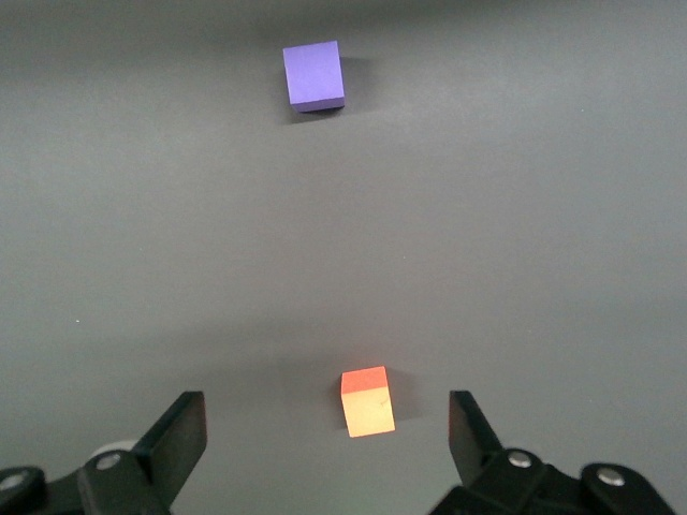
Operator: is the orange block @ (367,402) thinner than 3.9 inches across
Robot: yes
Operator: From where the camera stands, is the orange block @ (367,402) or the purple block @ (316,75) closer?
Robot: the purple block
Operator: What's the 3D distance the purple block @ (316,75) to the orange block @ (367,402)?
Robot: 15.8 inches
